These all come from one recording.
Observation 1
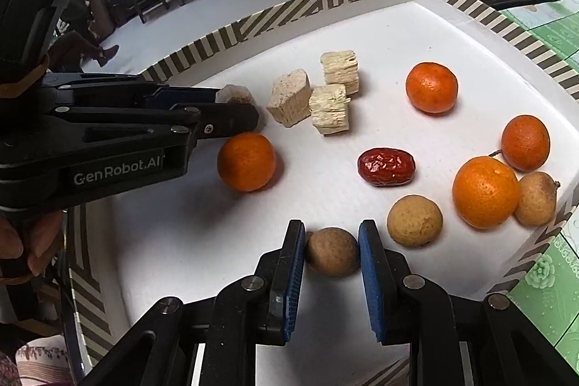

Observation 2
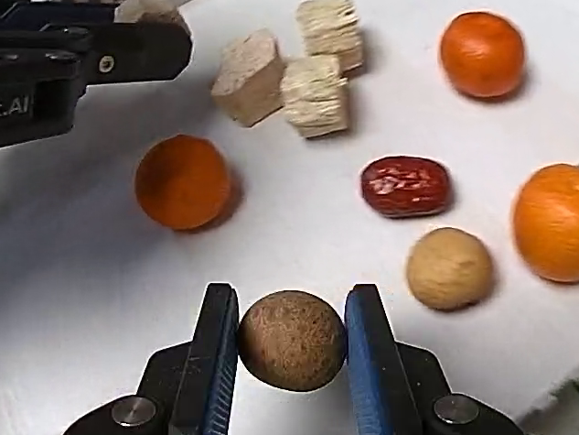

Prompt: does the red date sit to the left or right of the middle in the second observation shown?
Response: right

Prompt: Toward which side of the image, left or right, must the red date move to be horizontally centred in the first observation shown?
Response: left

